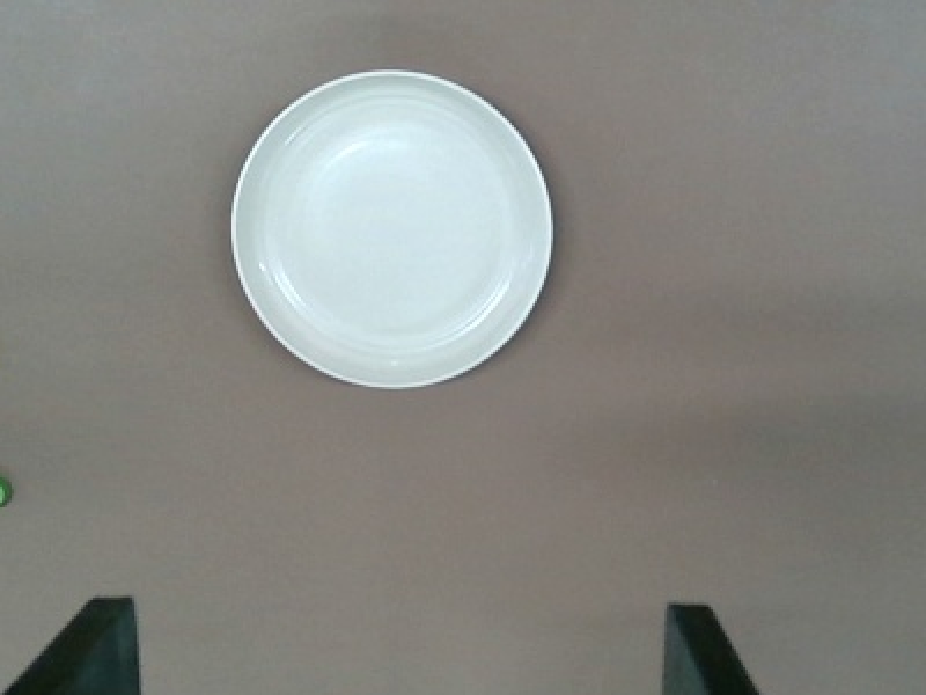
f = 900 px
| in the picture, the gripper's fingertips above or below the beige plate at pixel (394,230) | below |
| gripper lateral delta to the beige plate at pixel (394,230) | 3 cm left |
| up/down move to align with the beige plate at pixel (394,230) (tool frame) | 5 cm up |
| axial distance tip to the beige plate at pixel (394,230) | 42 cm |
